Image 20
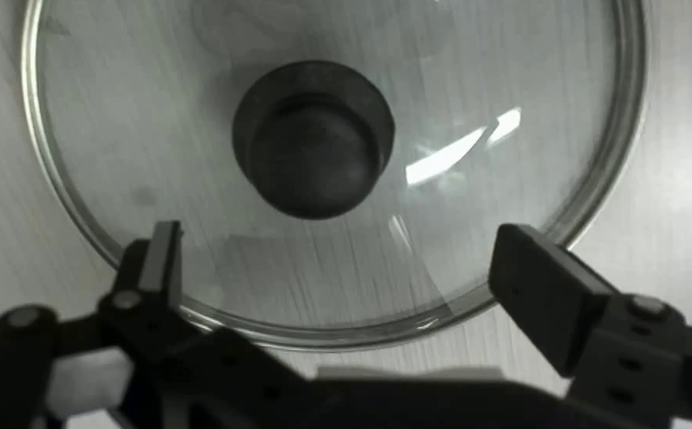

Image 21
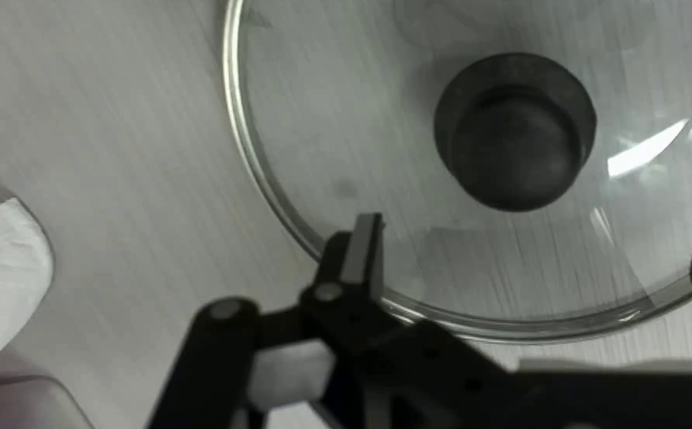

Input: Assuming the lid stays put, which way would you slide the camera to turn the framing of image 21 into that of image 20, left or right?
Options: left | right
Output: right
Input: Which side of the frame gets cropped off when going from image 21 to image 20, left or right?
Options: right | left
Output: left
